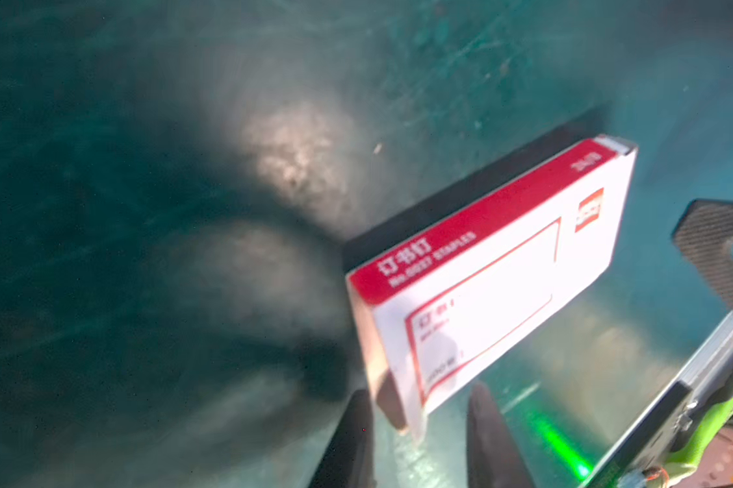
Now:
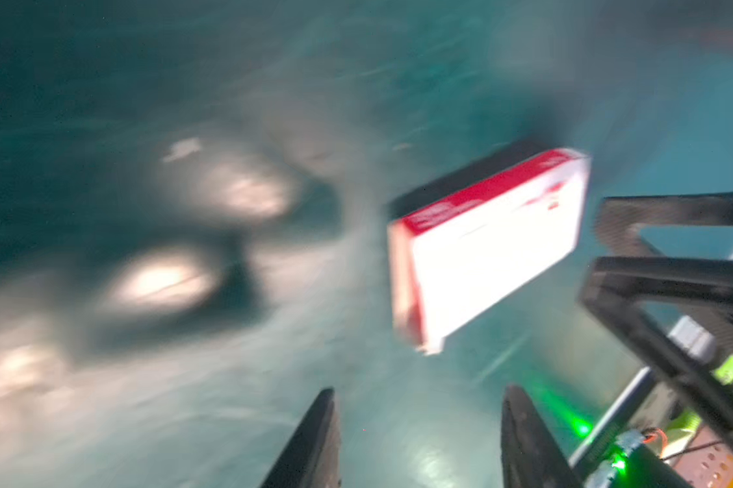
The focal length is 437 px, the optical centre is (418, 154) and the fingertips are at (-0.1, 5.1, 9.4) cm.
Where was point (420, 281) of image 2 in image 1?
[389, 360]
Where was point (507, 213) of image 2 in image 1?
[519, 244]
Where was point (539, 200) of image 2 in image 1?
[565, 218]
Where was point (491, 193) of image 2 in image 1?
[495, 219]
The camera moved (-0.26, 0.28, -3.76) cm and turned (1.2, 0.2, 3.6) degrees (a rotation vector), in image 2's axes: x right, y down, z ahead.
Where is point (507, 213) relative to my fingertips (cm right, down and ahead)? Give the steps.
Same point in image 1: (519, 244)
Lens distortion: small
With the camera's turn undone = (519, 244) rotated by (-1.2, -0.2, -3.6) degrees = (524, 247)
Shift in y = 247 - 213 = 34 px
Pixels from centre = 247 - 154 = 93 px
Depth = (focal length * move down - pixels from centre * move ahead) / shift = (437 * 0.28 - 93 * (-3.76)) / 34 = (122.36 - (-349.68)) / 34 = 472.04 / 34 = 13.9 cm
Right of the camera: about 2.8 cm
Down from the camera: about 1.7 cm
From the fingertips = (right, down, depth) - fingertips = (2.8, 1.7, 13.9) - (-0.1, 5.1, 9.4) = (2.9, -3.4, 4.5) cm
Between the fingers? no
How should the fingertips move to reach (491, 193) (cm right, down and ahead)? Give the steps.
Same point in image 1: (495, 219)
Lens distortion: small
With the camera's turn undone = (495, 219) rotated by (-1.2, -0.2, -3.6) degrees = (498, 223)
Shift in y = 223 - 193 = 30 px
Pixels from centre = 223 - 154 = 69 px
Depth = (focal length * move down - pixels from centre * move ahead) / shift = (437 * 0.28 - 69 * (-3.76)) / 30 = (122.36 - (-259.44)) / 30 = 381.8 / 30 = 12.7 cm
Right of the camera = (x - centre x) * depth / focal length = (491 - 418) * 12.7 / 437 = 2.1 cm
Down from the camera = (y - centre y) * depth / focal length = (193 - 154) * 12.7 / 437 = 1.1 cm
From the fingertips = (right, down, depth) - fingertips = (2.1, 1.1, 12.7) - (-0.1, 5.1, 9.4) = (2.2, -4.0, 3.3) cm
Between the fingers? no
